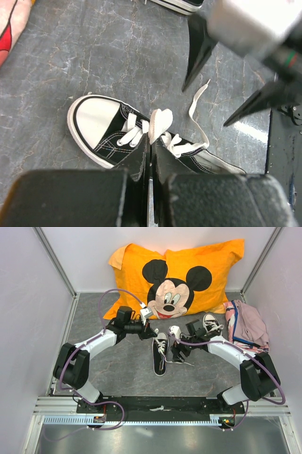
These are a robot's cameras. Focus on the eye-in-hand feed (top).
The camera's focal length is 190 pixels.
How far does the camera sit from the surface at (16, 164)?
23.1 centimeters
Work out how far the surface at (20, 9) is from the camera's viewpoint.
26.2 centimeters
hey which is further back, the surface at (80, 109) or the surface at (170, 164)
the surface at (80, 109)
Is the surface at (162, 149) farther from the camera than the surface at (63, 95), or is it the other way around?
the surface at (63, 95)
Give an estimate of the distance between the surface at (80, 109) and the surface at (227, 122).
19.7 centimeters
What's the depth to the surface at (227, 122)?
25.5 centimeters
